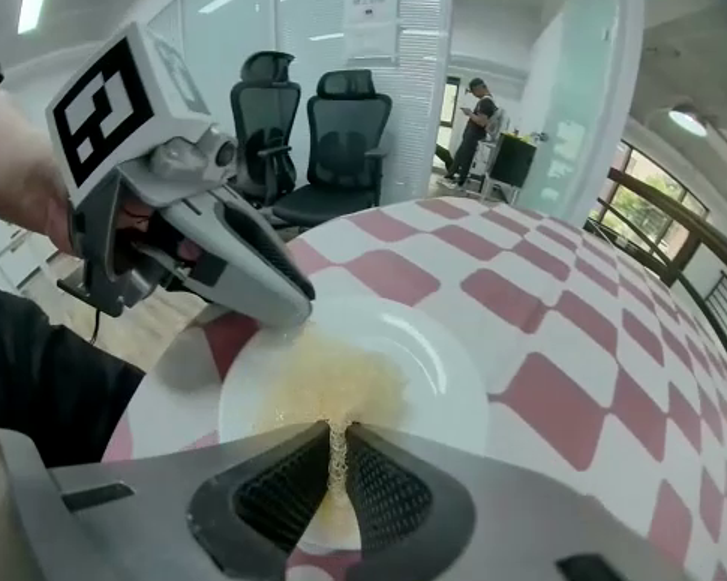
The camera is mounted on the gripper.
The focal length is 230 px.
Depth-wise, how much farther is pixel [508, 354] than the point at pixel [338, 463] in m? -> The depth of pixel [508, 354] exceeds that of the point at pixel [338, 463] by 0.062 m.
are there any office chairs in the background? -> yes, there are two black office chairs by the glass wall.
hey which is further back, the person at pixel [475, 114] or pixel [454, 181] -> Of the person at pixel [475, 114] and pixel [454, 181], the camera is farther from pixel [454, 181].
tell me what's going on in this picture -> two hand-held grippers are over a white plate with some pale yellowish stuff on it, on a table with a red and white checkered cloth, with office chairs and a person standing in the background.
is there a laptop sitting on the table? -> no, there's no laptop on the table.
